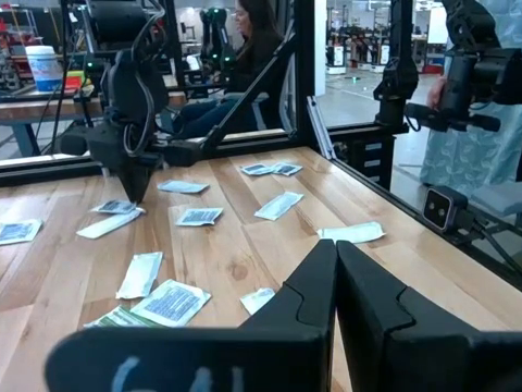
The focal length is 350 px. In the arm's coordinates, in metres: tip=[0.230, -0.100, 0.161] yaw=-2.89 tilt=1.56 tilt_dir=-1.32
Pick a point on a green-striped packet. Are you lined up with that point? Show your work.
Green-striped packet: at (121, 317)
Where the gripper would land if it went straight down: below the picture
Offset right in the picture ~ -0.188 m
Offset up in the picture ~ 0.171 m
Picture right, in the arm's axes = (cos(yaw), sin(yaw)) = (cos(-2.89), sin(-2.89)) = (-0.969, -0.249)
Picture up, in the arm's axes = (-sin(yaw), cos(yaw)) = (0.249, -0.969)
Move = offset right * picture right + offset up * picture up = -0.188 * (-0.969, -0.249) + 0.171 * (0.249, -0.969) = (0.225, -0.119) m
New position = tip + move = (0.230, -0.100) + (0.225, -0.119) = (0.455, -0.219) m
Length of the move = sqrt(0.225**2 + (-0.119)**2) = 0.255 m
Lined up (within 0.02 m)? 0.255 >= 0.02, so no
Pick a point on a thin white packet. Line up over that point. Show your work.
Thin white packet: at (143, 271)
Where the gripper would land if it went straight down: below the picture
Offset right in the picture ~ -0.197 m
Offset up in the picture ~ 0.242 m
Picture right, in the arm's axes = (cos(yaw), sin(yaw)) = (cos(-2.89), sin(-2.89)) = (-0.969, -0.249)
Picture up, in the arm's axes = (-sin(yaw), cos(yaw)) = (0.249, -0.969)
Move = offset right * picture right + offset up * picture up = -0.197 * (-0.969, -0.249) + 0.242 * (0.249, -0.969) = (0.251, -0.185) m
New position = tip + move = (0.230, -0.100) + (0.251, -0.185) = (0.481, -0.285) m
Length of the move = sqrt(0.251**2 + (-0.185)**2) = 0.312 m
Already lined up (within 0.02 m)? 0.312 >= 0.02, so no
